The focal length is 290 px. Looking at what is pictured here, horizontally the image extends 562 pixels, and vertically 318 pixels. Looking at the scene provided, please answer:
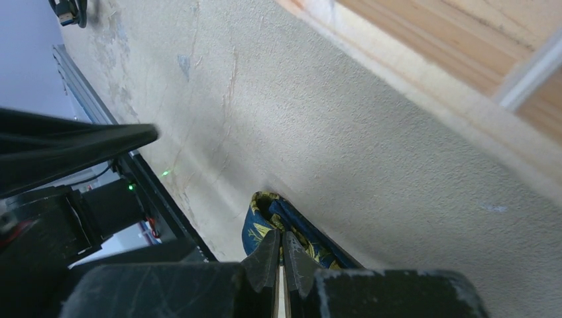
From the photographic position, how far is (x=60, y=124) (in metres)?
0.143

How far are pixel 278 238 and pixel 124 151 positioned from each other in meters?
0.084

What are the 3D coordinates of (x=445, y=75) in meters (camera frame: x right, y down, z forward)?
(0.023, -0.013, 0.041)

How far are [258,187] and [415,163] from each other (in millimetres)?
107

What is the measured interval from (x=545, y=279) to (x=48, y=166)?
0.180 m

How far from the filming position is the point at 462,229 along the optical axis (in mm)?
100

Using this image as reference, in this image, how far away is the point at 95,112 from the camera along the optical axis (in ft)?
1.444

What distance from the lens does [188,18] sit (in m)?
0.172

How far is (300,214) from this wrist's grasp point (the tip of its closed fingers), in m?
0.021

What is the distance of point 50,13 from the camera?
0.426 m

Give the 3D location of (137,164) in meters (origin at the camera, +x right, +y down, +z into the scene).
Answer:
(-0.191, 0.002, 0.368)

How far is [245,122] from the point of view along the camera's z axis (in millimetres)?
169

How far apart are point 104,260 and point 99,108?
322 mm

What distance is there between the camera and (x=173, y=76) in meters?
0.214

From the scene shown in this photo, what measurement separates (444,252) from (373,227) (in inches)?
1.17

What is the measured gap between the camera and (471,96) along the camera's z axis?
40 millimetres

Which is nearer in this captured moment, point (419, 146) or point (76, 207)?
point (419, 146)

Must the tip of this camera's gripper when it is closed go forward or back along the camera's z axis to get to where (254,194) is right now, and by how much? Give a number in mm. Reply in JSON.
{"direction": "forward", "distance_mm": 28}

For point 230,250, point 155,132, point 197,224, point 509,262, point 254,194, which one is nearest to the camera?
point 509,262

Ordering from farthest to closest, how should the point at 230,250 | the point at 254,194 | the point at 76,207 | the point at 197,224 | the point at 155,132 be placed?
the point at 76,207, the point at 197,224, the point at 230,250, the point at 254,194, the point at 155,132

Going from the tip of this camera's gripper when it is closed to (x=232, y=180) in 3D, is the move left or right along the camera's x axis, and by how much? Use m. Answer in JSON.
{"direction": "left", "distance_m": 0.036}

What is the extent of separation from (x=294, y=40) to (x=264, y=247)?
0.281ft

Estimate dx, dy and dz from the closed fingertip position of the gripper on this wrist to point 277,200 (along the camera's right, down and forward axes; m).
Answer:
(-0.003, -0.014, 0.022)

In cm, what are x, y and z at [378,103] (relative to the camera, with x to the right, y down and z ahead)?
(3.4, -2.2, 10.5)

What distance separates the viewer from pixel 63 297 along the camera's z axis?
162 millimetres

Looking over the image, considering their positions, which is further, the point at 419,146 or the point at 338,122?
the point at 338,122
